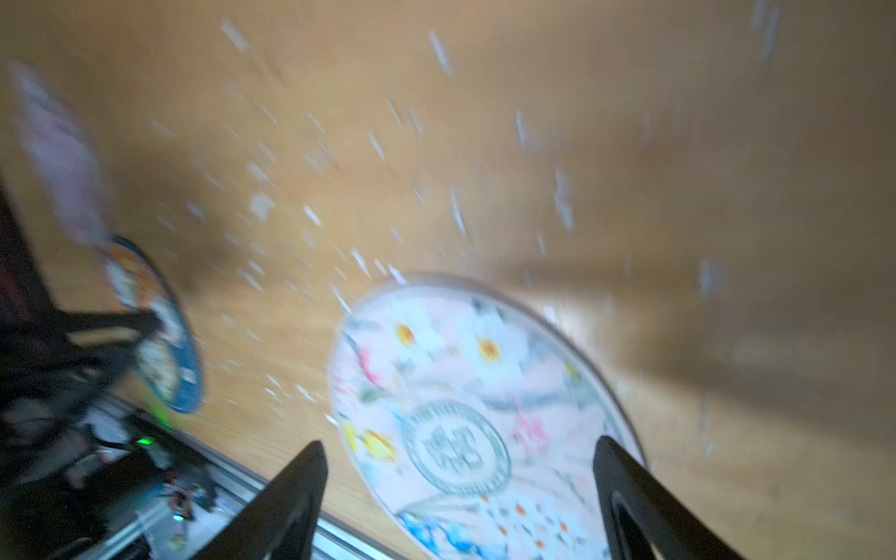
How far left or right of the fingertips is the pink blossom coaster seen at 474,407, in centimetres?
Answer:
right by 1.1 cm
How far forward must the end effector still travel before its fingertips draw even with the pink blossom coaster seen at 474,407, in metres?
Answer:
0.046 m
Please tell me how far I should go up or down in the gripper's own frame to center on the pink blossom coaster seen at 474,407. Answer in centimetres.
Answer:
down by 3.1 cm
